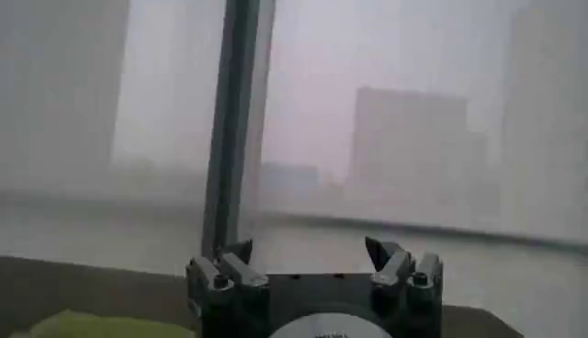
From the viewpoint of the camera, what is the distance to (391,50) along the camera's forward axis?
0.87 metres

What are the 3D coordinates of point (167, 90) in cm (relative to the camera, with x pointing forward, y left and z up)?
(89.1, 38.5, 24.8)

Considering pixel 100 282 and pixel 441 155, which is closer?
pixel 100 282

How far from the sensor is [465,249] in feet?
2.72

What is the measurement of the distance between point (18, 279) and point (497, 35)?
1298mm

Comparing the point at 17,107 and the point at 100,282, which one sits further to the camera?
the point at 17,107

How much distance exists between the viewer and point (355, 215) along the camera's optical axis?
853 mm

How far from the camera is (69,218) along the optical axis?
0.88 m

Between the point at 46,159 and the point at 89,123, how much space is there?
16.9 cm

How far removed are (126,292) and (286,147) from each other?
20.65 inches

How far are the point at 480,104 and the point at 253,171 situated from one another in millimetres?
681

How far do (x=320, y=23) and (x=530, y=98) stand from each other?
642 mm

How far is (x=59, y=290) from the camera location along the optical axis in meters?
0.53

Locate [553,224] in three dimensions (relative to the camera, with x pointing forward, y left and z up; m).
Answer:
(0.821, -0.715, -0.142)

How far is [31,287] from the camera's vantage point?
0.54m

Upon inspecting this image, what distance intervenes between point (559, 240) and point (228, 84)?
103.5 centimetres

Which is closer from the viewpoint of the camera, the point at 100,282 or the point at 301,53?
the point at 100,282

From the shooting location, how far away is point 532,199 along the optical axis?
828 millimetres

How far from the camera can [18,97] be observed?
897mm

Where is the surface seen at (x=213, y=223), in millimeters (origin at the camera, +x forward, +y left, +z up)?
(871, 241, -146)

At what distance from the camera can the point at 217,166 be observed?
0.89 metres
